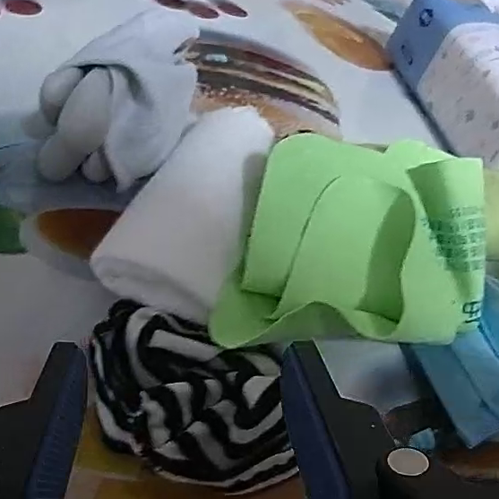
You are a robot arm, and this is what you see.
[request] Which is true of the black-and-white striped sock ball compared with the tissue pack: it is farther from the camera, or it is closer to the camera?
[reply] closer
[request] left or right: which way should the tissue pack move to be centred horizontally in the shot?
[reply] left
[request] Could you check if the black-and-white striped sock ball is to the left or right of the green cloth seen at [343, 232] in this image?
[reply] left
